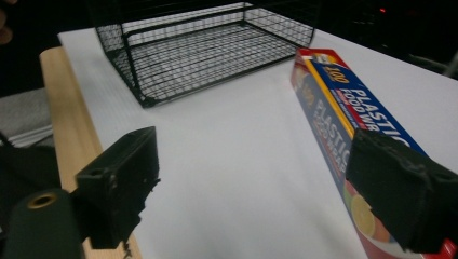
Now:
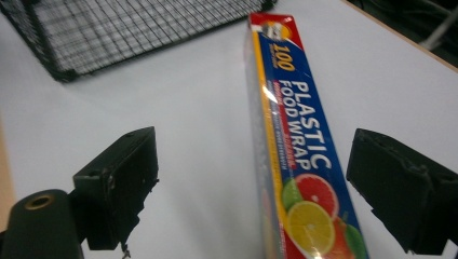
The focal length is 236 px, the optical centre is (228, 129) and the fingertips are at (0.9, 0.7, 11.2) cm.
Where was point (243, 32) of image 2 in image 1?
[286, 69]
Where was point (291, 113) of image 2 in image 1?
[359, 110]
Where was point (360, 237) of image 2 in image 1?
out of view
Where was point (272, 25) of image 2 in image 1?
[319, 55]
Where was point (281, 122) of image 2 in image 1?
[353, 115]
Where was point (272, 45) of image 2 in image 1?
[325, 67]
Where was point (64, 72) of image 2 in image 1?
[146, 98]
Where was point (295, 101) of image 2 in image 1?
[359, 102]
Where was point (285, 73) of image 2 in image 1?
[343, 84]
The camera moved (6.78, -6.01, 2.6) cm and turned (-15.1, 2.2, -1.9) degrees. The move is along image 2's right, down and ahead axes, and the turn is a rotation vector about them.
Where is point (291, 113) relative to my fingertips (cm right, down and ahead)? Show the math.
Same point in image 1: (359, 110)
Lens distortion: small
With the camera's turn undone = (359, 110) rotated by (15.1, -2.2, 1.9) degrees = (356, 50)
Parallax in x = 356 - 291 = 65 px
Pixels from centre = 356 - 228 = 128 px
Depth = (focal length * move right - pixels from centre * move ahead) / parallax = (236 * 6.78 - 128 * 2.6) / 65 = (1600.08 - 332.8) / 65 = 1267.28 / 65 = 19.5 cm
Right of the camera = (x - centre x) * depth / focal length = (291 - 228) * 19.5 / 236 = 5.2 cm
Down from the camera = (y - centre y) * depth / focal length = (113 - 129) * 19.5 / 236 = -1.3 cm
From the fingertips = (right, down, depth) - fingertips = (5.2, -1.3, 19.5) - (0.9, 0.7, 11.2) = (4.3, -2.0, 8.3) cm
If I closed now, would that point be between the fingertips? no
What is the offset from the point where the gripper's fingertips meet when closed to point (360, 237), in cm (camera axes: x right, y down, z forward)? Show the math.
Same point in image 1: out of view, so can't triangulate
Estimated depth ~ 14.4 cm
Right of the camera = (x - centre x) * depth / focal length = (360 - 228) * 14.4 / 236 = 8.1 cm
Down from the camera = (y - centre y) * depth / focal length = (237 - 129) * 14.4 / 236 = 6.6 cm
From the fingertips = (right, down, depth) - fingertips = (8.1, 6.6, 14.4) - (0.9, 0.7, 11.2) = (7.2, 5.9, 3.2) cm
If I closed now, would that point be between the fingertips? no
